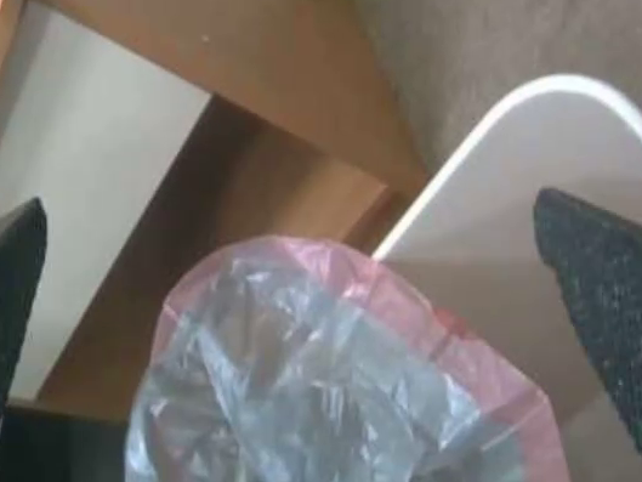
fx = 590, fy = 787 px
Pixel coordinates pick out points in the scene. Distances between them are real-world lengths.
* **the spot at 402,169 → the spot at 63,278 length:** 0.33 m.
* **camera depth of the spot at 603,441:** 0.49 m.
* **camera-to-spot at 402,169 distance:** 0.60 m.
